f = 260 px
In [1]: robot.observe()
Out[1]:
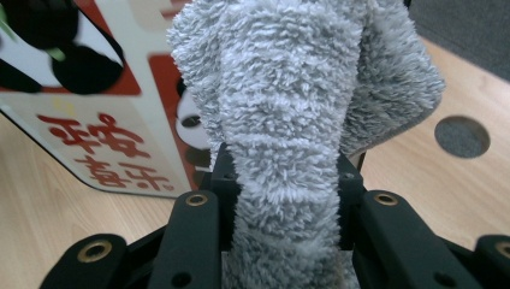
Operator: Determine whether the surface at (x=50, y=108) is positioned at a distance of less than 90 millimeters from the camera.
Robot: no
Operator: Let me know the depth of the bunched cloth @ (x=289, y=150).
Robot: 71 millimeters
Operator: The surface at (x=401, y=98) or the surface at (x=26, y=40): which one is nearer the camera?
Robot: the surface at (x=401, y=98)
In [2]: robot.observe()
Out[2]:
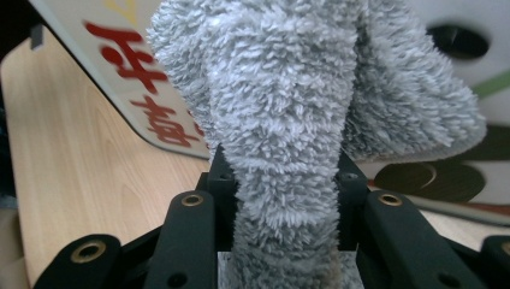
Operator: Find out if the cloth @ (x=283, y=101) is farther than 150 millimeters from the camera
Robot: no
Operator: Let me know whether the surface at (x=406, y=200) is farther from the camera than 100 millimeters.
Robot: no
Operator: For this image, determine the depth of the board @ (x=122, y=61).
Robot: 163 millimeters
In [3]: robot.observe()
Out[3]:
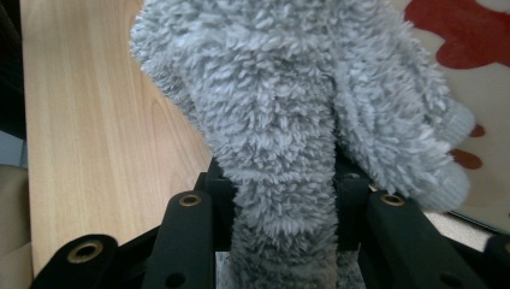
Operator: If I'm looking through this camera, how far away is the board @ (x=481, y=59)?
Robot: 132 millimeters
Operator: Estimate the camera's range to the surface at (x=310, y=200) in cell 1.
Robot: 70 millimeters
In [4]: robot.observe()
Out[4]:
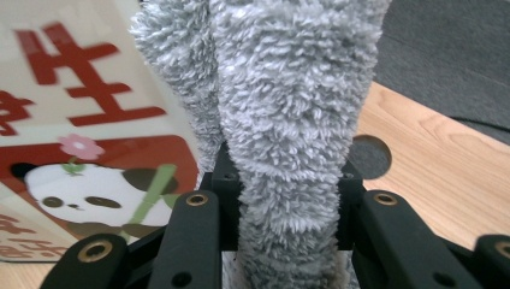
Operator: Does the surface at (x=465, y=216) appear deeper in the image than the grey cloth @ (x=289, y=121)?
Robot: yes
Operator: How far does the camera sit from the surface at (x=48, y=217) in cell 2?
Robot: 270 millimeters
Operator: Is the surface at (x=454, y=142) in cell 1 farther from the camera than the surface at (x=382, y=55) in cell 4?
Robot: no
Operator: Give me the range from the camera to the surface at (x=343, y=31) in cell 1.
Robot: 70 millimeters
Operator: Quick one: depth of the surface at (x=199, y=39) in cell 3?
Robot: 67 millimeters
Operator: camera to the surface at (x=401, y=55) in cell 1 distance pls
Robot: 80 millimeters
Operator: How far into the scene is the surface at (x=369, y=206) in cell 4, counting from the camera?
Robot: 69 millimeters
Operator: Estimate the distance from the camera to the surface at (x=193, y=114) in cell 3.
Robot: 86 millimeters
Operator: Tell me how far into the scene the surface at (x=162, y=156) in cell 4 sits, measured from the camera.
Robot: 139 millimeters
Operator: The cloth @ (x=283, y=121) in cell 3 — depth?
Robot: 69 millimeters
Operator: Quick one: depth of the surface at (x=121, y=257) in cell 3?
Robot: 60 millimeters
